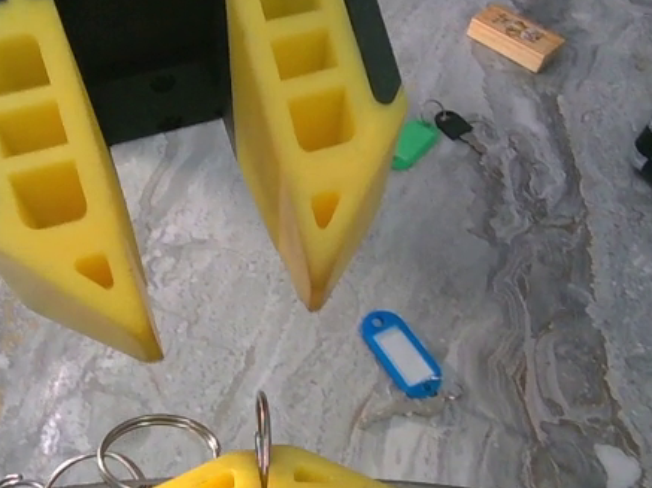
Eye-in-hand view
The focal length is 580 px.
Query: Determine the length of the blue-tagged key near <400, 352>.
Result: Around 4.9 centimeters, longest side.
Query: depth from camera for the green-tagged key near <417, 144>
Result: 35.7 centimeters from the camera.
